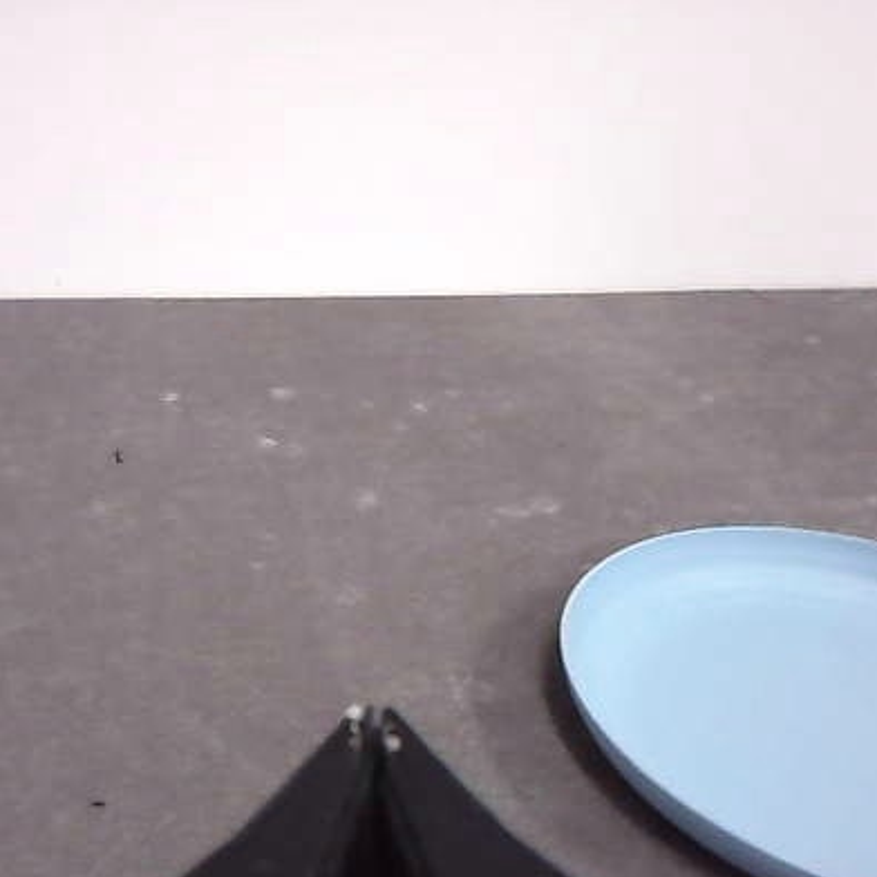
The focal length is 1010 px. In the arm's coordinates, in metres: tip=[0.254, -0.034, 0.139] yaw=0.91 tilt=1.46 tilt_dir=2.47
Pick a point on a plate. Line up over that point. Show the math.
Plate: at (826, 717)
Where the gripper would land: below the picture
Error right in the picture ≈ 0.163 m
Error up in the picture ≈ 0.178 m
Picture right, in the arm's axes = (cos(yaw), sin(yaw)) = (cos(0.91), sin(0.91)) = (0.614, 0.790)
Picture up, in the arm's axes = (-sin(yaw), cos(yaw)) = (-0.790, 0.614)
Move = error right × picture right + error up × picture up = 0.163 × (0.614, 0.790) + 0.178 × (-0.790, 0.614) = (-0.041, 0.238) m
Target = tip + move = (0.254, -0.034) + (-0.041, 0.238) = (0.213, 0.204) m
Length of the move = √((-0.041)² + 0.238²) = 0.242 m
Lined up already (within 0.02 m)? 0.242 ≥ 0.02, so no
